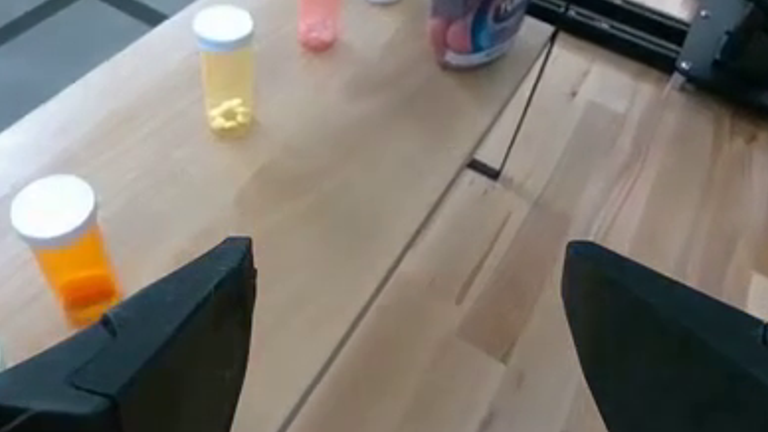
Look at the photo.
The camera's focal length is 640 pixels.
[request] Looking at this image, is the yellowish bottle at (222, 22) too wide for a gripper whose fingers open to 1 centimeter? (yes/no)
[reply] yes
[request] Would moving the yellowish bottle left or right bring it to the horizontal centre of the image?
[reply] right
